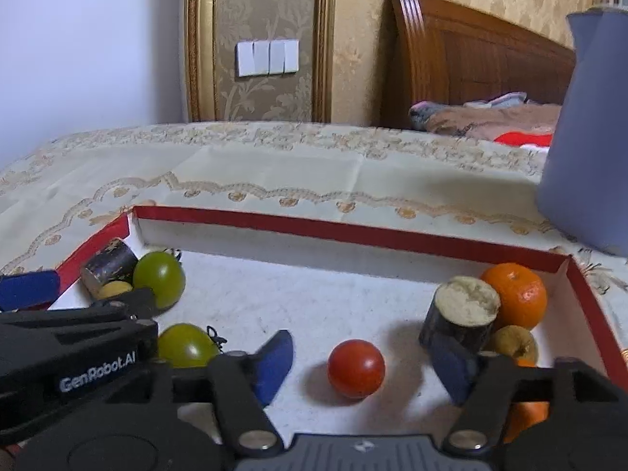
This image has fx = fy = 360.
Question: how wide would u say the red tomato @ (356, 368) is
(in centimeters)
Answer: 2.6 centimetres

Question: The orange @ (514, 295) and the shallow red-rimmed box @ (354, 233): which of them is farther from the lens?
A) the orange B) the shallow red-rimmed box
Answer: B

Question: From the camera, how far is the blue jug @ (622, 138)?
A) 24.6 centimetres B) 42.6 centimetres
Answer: A

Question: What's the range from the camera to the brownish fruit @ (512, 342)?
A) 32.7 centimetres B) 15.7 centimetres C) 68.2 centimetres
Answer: B

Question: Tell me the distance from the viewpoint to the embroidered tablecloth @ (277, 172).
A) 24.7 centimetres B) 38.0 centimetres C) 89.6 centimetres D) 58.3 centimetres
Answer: B

